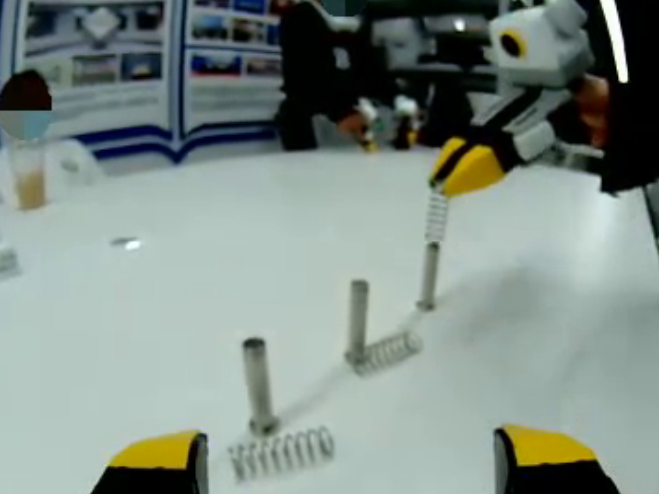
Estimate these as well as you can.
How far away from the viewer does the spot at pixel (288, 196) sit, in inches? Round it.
29 inches
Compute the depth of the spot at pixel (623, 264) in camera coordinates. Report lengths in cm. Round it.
44 centimetres
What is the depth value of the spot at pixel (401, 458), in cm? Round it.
18 centimetres
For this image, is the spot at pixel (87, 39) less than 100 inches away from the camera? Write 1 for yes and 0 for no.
1
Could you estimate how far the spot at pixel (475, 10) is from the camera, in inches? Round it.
87 inches
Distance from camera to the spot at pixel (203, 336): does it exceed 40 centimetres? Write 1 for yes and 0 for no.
0
